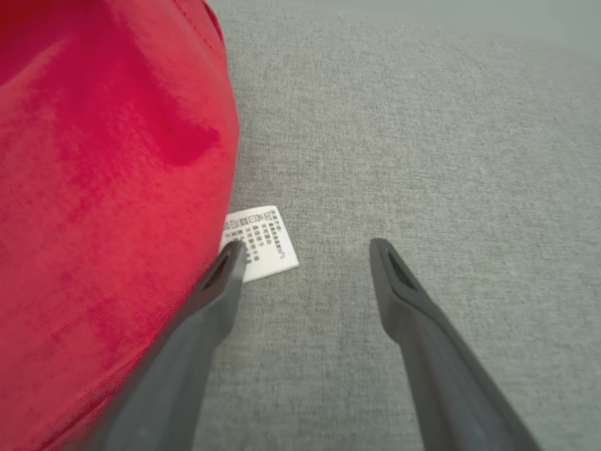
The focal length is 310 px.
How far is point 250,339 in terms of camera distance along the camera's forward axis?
95mm

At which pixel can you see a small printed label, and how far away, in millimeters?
(261, 241), 111 millimeters

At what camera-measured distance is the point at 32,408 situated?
3.06 inches

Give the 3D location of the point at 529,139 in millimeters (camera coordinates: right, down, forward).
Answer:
(122, -45, 164)

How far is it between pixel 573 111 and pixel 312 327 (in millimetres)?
211

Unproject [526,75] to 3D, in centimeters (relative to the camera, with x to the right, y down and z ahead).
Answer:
(14.7, -9.8, 19.9)

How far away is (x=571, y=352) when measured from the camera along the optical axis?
11.1cm

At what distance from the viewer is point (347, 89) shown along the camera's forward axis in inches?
6.30

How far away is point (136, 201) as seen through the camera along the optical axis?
10.5 centimetres

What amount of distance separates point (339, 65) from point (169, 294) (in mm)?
146

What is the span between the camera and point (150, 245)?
101 millimetres

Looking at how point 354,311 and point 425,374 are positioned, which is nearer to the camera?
point 425,374

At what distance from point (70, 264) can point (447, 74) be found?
8.21 inches

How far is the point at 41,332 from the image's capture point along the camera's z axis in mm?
86

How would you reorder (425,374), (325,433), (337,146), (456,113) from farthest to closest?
(456,113), (337,146), (325,433), (425,374)

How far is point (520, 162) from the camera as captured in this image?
15.4 cm

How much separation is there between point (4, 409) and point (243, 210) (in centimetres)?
8.8

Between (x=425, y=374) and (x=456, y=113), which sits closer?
(x=425, y=374)
